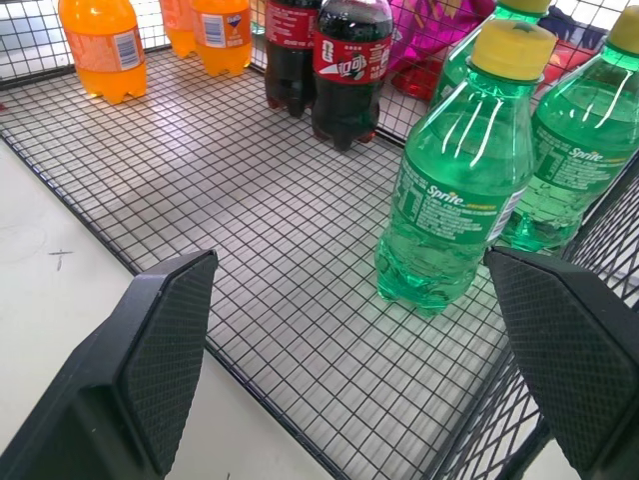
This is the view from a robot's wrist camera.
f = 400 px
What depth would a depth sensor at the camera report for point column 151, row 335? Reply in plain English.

Seen from the camera, point column 151, row 335 lies at a depth of 66 millimetres.

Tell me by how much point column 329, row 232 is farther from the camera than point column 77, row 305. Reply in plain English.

Seen from the camera, point column 329, row 232 lies further off than point column 77, row 305 by about 66 millimetres.

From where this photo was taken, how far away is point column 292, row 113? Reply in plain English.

The range from the camera to point column 292, row 113 is 405 millimetres.

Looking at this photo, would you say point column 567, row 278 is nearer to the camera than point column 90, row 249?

Yes.

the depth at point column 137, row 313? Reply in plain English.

The camera is separated from point column 137, row 313 by 68 millimetres.

